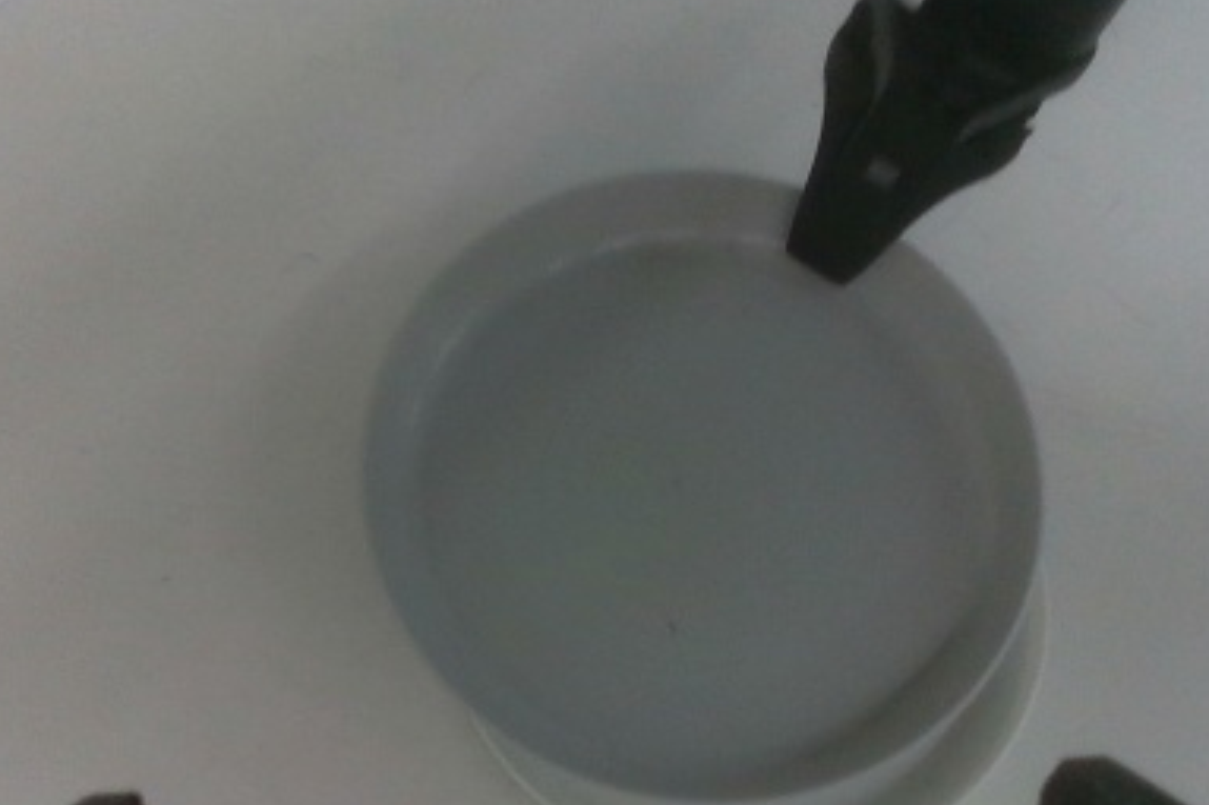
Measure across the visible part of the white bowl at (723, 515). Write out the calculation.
Real size ≈ 21.7 cm
Edges: (464, 706), (983, 324)
Apparent size = √((983 - 464)² + (706 - 324)²) = 644 px
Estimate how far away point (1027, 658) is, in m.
0.443
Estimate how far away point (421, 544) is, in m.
0.463
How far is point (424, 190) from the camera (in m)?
0.583
